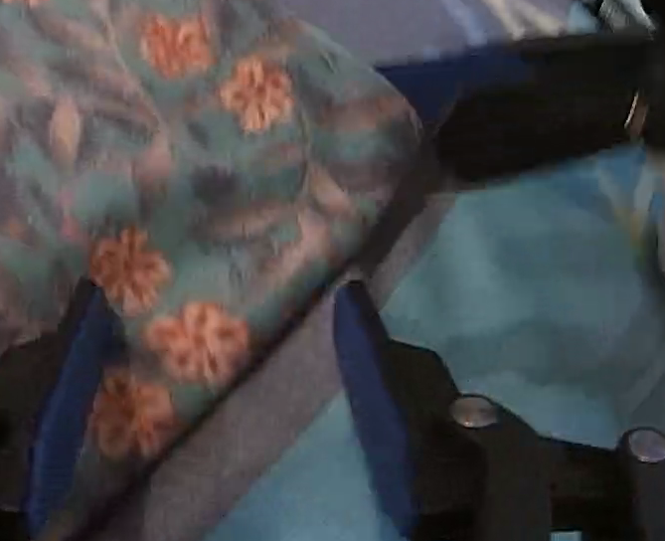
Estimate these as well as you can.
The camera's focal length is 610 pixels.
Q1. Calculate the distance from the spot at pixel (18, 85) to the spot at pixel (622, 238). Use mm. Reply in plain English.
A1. Taking depth into account, the spot at pixel (18, 85) and the spot at pixel (622, 238) are 209 millimeters apart.

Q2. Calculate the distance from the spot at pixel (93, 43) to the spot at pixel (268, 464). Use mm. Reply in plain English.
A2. Taking depth into account, the spot at pixel (93, 43) and the spot at pixel (268, 464) are 112 millimeters apart.

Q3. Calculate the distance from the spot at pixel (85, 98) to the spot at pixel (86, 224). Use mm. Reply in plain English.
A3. Taking depth into account, the spot at pixel (85, 98) and the spot at pixel (86, 224) are 34 millimeters apart.

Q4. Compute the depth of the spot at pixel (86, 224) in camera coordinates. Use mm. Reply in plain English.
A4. The estimated depth of the spot at pixel (86, 224) from the camera is 122 millimeters.

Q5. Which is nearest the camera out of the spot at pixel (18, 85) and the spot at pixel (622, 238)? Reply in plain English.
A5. Of the spot at pixel (18, 85) and the spot at pixel (622, 238), nearest the camera position is the spot at pixel (18, 85).

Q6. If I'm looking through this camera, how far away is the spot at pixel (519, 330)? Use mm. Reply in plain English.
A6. The spot at pixel (519, 330) sits 176 millimeters from the camera.

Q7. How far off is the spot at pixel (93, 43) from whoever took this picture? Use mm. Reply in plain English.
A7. The depth of the spot at pixel (93, 43) is 139 millimeters.

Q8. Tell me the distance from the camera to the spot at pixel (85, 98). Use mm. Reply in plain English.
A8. The camera is separated from the spot at pixel (85, 98) by 133 millimeters.

